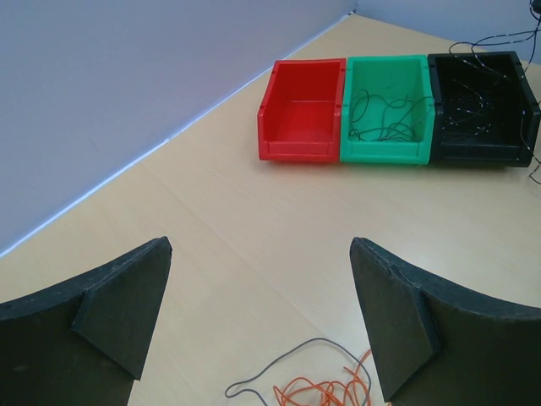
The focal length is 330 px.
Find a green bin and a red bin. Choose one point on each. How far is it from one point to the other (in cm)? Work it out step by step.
Green bin: pixel (385, 155), depth ≈ 46.0 cm
Red bin: pixel (300, 150), depth ≈ 48.9 cm
Gap across the image ≈ 11.6 cm
Depth gap = 48.9 − 46.0 = 2.9 cm
Total distance = √(gap across the image² + depth gap²) = √(11.6² + 2.9²) = 12.0 cm
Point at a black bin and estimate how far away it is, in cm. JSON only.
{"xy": [478, 156], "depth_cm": 43.3}
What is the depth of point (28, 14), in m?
0.383
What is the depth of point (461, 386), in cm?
6.8
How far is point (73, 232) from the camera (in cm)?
50.8
